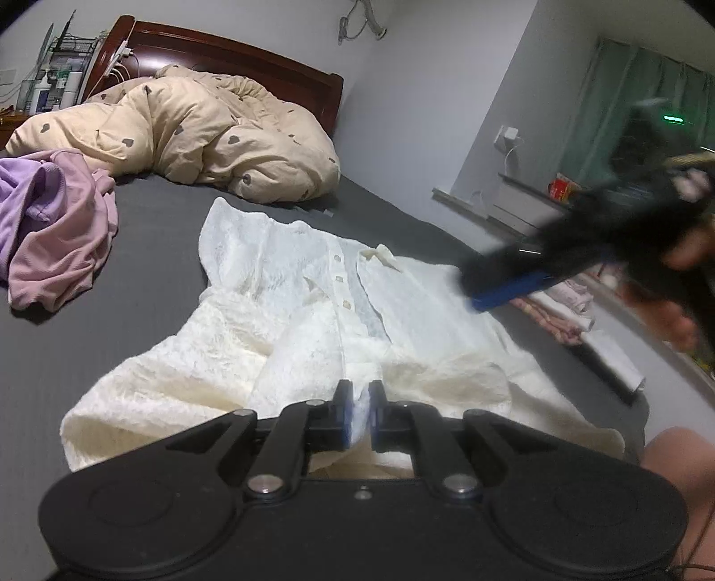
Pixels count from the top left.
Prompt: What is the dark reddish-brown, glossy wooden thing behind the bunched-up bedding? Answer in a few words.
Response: A wooden headboard

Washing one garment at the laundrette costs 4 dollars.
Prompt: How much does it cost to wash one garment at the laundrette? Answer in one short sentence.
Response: It costs 4 dollars to wash one garment.

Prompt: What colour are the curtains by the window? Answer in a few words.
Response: Muted green

Prompt: Which is more close to camera, the spot at 303,42 or the dark grey bed seen at 134,331?
Response: Pretty sure it's the dark grey bed seen at 134,331.

Prompt: What's the z-distance of the spot at 577,61 from the camera?
Response: I'd say 107.1 centimetres.

Prompt: Which is at less depth: the beige duvet seen at 201,134 or the spot at 251,116?
Response: That's the beige duvet seen at 201,134.

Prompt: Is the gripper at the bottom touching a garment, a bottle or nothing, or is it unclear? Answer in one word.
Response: Unclear

